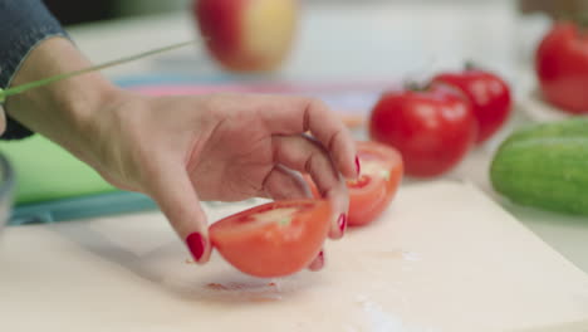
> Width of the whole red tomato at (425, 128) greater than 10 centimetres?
No
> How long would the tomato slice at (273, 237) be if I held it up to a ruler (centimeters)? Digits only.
5.8
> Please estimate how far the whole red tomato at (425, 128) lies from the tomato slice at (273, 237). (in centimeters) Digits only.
23.3
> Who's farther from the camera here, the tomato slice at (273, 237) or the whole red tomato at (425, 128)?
whole red tomato
